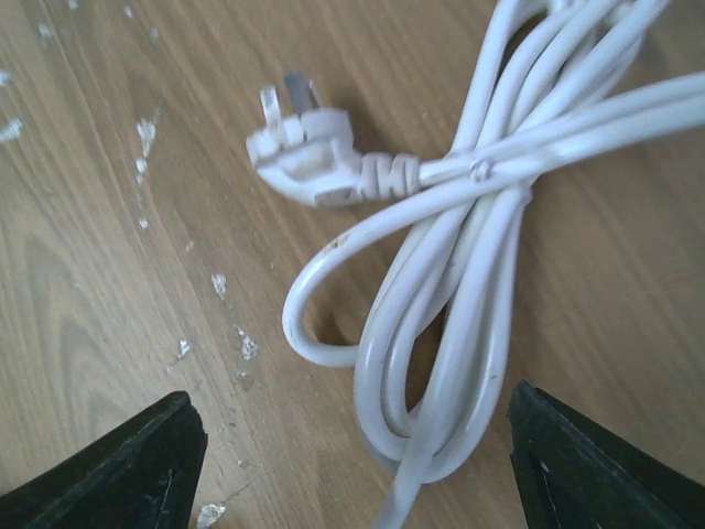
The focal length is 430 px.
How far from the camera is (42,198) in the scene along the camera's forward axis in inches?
6.62

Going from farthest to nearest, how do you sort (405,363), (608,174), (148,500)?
1. (608,174)
2. (405,363)
3. (148,500)

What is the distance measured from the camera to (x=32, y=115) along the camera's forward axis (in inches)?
6.81

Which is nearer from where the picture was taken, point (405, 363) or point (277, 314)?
point (405, 363)

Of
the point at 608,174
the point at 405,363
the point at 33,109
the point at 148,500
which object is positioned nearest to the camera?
the point at 148,500

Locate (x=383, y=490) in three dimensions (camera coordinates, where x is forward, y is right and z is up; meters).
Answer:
(0.144, 0.010, -0.075)

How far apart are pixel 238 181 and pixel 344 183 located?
51mm

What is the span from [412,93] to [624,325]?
11.0cm

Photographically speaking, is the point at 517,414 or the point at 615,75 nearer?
the point at 517,414

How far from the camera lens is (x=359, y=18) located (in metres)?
0.164

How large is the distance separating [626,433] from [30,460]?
209 mm

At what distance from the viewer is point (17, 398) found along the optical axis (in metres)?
0.159

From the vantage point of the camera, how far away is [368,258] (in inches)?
6.04

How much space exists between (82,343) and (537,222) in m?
0.171

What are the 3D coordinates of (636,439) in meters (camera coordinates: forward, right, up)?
(0.138, 0.092, -0.056)

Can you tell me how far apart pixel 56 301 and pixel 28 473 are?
0.063 meters

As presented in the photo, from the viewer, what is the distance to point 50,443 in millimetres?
156

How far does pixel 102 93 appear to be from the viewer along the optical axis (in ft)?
0.561

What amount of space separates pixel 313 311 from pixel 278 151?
0.056 meters

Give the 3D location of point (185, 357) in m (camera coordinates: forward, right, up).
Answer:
(0.155, -0.061, -0.033)

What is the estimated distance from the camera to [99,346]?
159 millimetres

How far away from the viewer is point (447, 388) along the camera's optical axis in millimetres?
119
